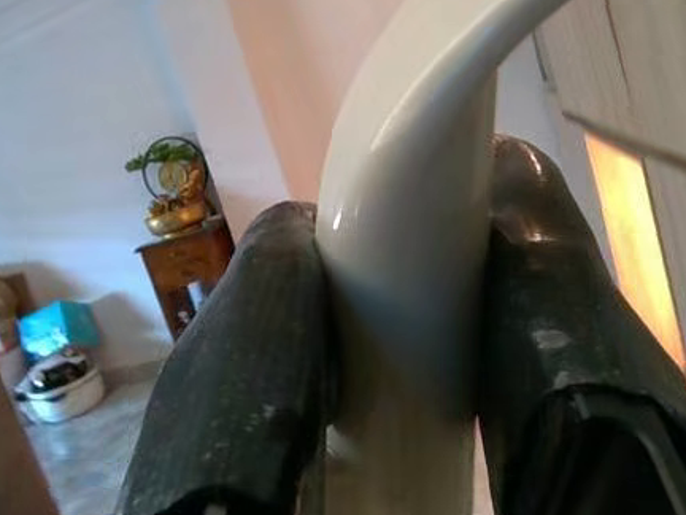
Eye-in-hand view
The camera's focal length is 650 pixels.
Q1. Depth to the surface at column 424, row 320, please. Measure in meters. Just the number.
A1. 0.072

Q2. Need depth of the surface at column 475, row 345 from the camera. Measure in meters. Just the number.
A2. 0.075

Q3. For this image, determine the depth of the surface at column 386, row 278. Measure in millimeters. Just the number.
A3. 70

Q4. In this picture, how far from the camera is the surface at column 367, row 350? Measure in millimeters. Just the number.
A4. 77

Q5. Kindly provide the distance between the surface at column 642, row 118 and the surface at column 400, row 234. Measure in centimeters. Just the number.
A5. 109.1

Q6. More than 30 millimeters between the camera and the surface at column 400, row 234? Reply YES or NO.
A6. YES.

